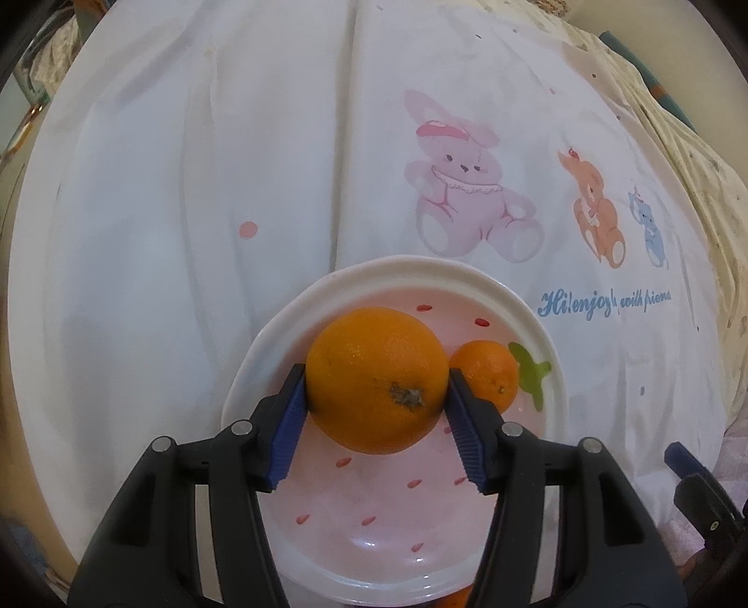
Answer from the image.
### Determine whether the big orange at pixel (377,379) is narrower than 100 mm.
Yes

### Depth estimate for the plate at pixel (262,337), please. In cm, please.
Roughly 11.8 cm

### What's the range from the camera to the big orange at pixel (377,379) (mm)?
Roughly 94 mm

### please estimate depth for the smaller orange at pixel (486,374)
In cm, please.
Roughly 13.4 cm

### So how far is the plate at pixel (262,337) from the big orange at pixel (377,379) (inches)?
Roughly 2.2 in

